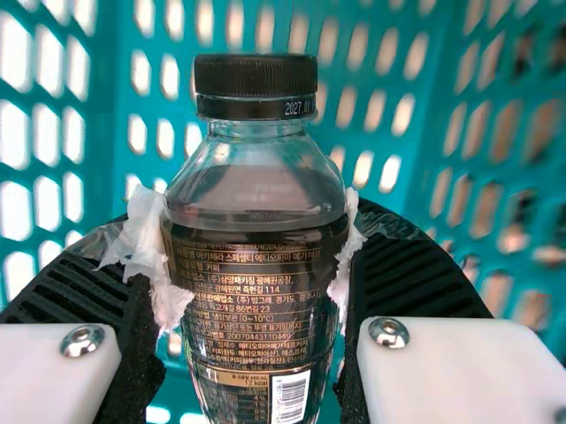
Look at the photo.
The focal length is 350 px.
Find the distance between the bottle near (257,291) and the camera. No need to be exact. About 4 in
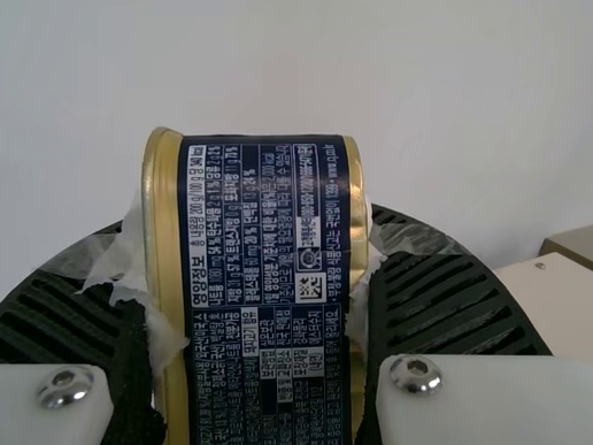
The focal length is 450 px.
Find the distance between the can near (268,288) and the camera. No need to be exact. About 4 in
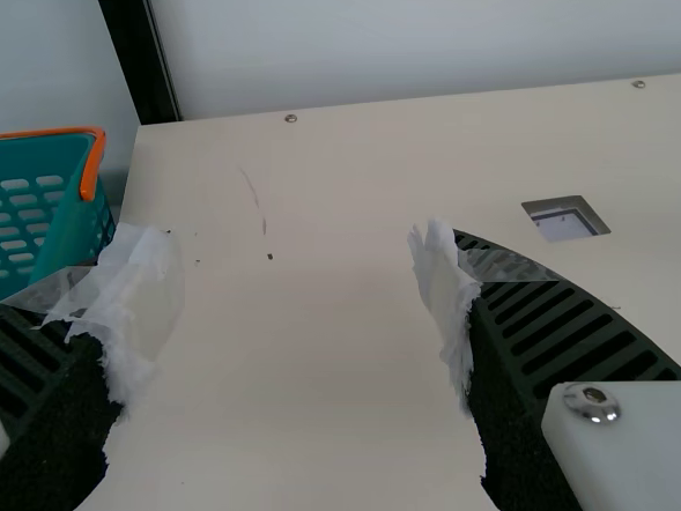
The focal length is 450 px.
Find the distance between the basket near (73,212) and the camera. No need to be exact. About 12 in
